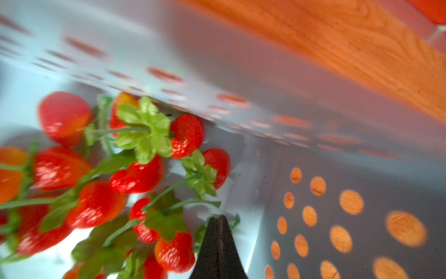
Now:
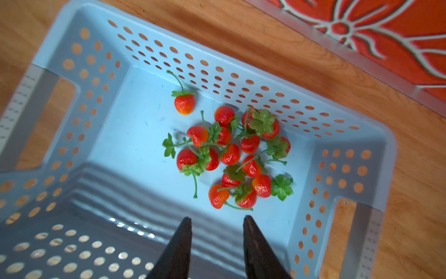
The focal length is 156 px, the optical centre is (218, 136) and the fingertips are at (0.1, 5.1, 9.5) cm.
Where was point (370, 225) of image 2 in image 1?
out of view
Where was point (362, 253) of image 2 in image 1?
out of view
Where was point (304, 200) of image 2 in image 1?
[258, 263]
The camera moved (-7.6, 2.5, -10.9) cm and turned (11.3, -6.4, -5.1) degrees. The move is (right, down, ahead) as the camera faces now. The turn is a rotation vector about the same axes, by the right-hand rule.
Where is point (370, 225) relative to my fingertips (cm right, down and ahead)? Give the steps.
Match in image 1: out of view, so can't triangulate
Depth ≈ 12.1 cm
Right of the camera ≈ 11.8 cm
Down from the camera ≈ 6.4 cm
From the fingertips = (right, down, depth) - fingertips = (11.8, 6.4, 12.1) - (0.1, 5.1, 9.5) = (11.7, 1.3, 2.6) cm
Would the fingertips close on that exact spot? no
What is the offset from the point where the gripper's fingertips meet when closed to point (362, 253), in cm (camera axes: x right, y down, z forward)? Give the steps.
Match in image 1: out of view, so can't triangulate
Depth ≈ 11.9 cm
Right of the camera ≈ 11.0 cm
Down from the camera ≈ 8.3 cm
From the fingertips = (right, down, depth) - fingertips = (11.0, 8.3, 11.9) - (0.1, 5.1, 9.5) = (10.9, 3.2, 2.4) cm
Would the fingertips close on that exact spot? no
